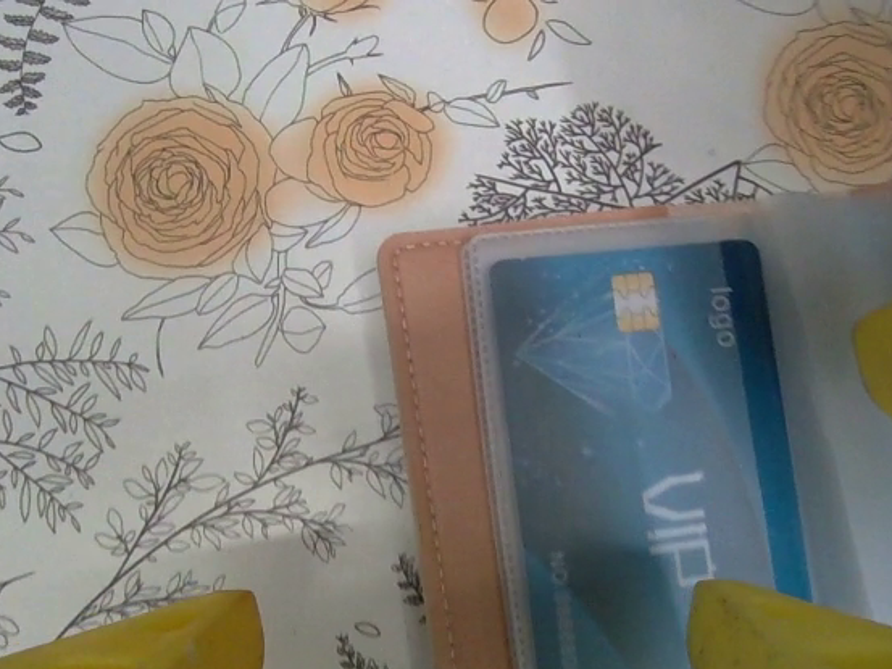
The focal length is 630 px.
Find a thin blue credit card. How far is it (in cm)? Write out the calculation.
Position in the image: (654, 476)
Opposite edges: (517, 497), (791, 464)
Apparent size = √((791 − 517)² + (497 − 464)²) = 276 px
Real size ≈ 5.5 cm
Distance = focal length × real size / apparent size = 630 × 5.5 / 276 = 12.6 cm
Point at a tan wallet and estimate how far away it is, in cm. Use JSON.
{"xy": [420, 265], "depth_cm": 12.7}
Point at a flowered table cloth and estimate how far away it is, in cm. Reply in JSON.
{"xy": [176, 178], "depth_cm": 13.4}
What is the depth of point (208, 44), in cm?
13.7
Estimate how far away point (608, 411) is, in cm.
12.1
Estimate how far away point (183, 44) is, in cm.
13.7
